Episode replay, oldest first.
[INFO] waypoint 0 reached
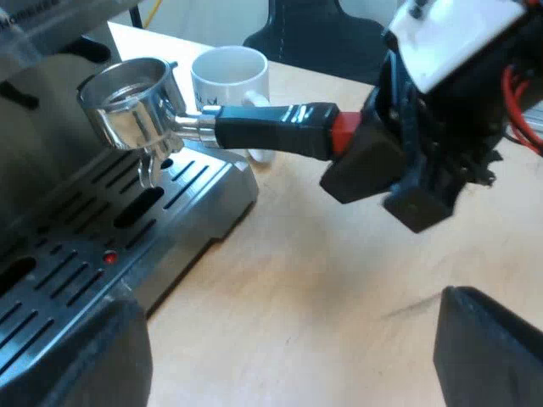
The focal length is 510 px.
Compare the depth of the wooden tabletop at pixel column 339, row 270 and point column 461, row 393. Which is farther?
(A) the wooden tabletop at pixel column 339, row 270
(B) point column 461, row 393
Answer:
(A)
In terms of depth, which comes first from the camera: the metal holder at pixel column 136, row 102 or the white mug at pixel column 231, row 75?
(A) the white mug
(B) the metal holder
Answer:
(B)
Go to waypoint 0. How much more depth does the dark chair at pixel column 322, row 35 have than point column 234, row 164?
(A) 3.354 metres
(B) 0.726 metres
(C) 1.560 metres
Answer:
(B)
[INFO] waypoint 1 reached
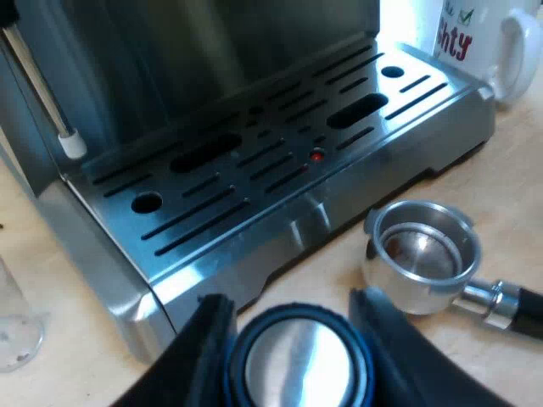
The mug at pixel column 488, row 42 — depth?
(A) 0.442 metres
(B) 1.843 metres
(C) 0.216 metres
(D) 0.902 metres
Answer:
(A)
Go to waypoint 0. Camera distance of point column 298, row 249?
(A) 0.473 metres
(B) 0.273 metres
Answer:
(A)
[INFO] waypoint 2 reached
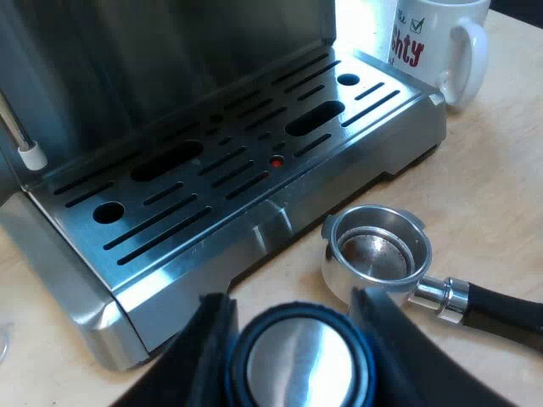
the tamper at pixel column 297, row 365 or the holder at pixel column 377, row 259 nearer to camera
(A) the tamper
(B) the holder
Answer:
(A)
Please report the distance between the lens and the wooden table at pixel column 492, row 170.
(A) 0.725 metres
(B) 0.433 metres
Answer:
(B)
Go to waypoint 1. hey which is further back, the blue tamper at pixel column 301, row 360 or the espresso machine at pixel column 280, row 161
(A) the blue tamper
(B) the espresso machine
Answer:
(B)
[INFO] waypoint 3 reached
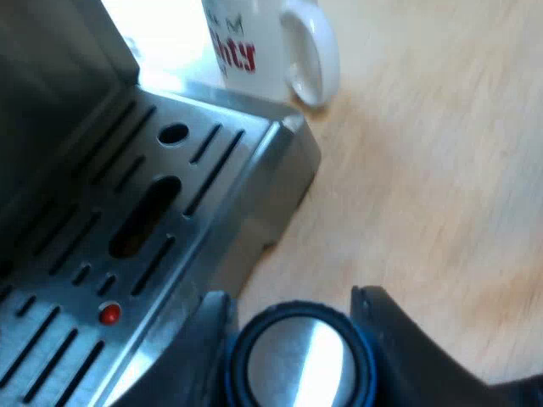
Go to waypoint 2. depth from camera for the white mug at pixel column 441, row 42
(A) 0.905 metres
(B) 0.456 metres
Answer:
(B)
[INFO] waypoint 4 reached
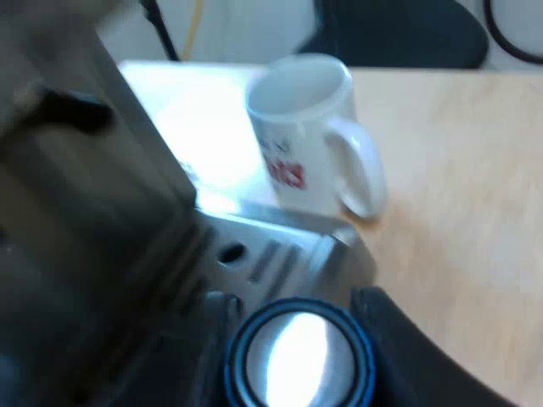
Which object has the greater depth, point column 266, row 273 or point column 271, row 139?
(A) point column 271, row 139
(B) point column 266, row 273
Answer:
(A)
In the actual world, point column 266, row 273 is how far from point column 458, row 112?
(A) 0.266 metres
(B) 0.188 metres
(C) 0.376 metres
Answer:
(A)
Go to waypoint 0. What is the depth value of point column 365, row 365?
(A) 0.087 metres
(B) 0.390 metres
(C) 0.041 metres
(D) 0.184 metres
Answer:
(B)
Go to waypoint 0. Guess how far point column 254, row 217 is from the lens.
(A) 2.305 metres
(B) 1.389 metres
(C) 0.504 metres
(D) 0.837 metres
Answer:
(C)
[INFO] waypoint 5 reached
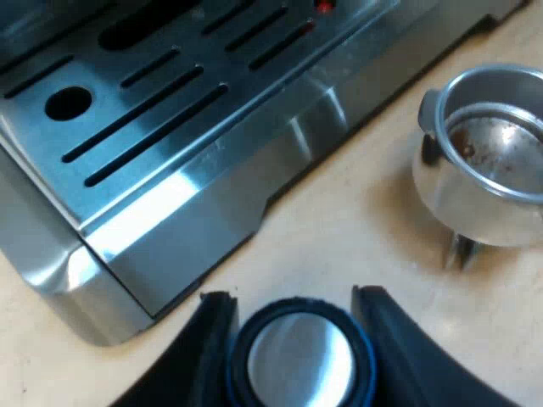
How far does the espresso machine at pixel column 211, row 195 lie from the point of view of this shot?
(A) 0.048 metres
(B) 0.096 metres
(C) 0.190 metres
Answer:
(C)
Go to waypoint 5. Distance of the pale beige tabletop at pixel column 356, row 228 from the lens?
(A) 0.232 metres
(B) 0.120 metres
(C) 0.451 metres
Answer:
(A)
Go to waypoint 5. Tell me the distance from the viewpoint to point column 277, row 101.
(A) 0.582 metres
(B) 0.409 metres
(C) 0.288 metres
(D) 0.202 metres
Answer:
(D)
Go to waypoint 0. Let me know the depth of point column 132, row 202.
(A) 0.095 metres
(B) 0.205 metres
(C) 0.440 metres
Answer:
(C)
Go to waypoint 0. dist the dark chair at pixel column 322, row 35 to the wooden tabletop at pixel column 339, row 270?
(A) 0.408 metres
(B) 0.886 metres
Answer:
(B)
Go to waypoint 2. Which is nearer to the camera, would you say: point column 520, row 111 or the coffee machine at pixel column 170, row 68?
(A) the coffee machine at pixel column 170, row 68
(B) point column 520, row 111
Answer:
(A)
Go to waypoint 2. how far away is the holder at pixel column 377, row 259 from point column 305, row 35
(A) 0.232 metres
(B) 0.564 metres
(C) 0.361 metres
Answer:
(A)
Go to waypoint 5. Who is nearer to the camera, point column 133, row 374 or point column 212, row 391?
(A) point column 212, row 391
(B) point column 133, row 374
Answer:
(A)
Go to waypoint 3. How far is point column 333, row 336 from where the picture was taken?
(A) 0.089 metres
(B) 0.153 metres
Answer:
(A)
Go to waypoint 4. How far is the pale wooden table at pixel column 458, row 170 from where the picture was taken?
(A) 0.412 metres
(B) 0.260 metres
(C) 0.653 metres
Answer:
(A)
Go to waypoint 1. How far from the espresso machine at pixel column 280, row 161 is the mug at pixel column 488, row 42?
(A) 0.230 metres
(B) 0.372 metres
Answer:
(A)
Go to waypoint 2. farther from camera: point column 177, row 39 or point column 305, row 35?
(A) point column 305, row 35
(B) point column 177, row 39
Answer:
(A)
